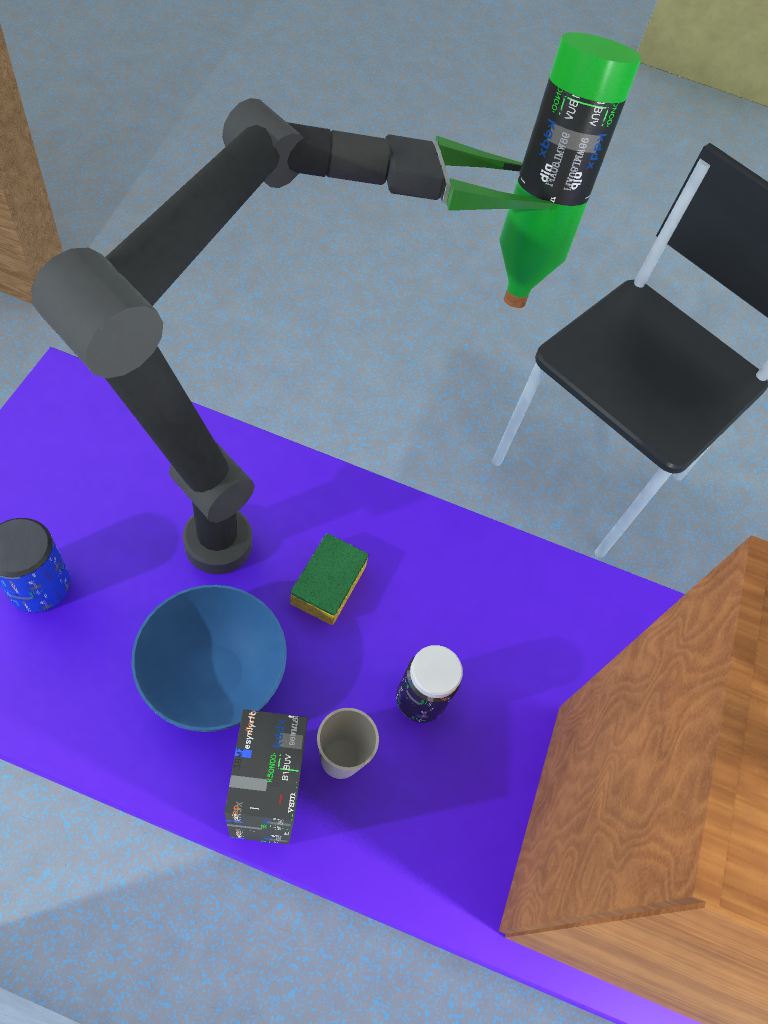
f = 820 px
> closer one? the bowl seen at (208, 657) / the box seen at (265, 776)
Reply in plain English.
When the bowl seen at (208, 657) and the box seen at (265, 776) are compared by distance to the camera, the closer is the box.
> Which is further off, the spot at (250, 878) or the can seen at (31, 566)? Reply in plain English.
Looking at the spot at (250, 878) and the can seen at (31, 566), the one further back is the spot at (250, 878).
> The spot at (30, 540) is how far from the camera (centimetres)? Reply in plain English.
The distance between the lens and the spot at (30, 540) is 91.1 centimeters.
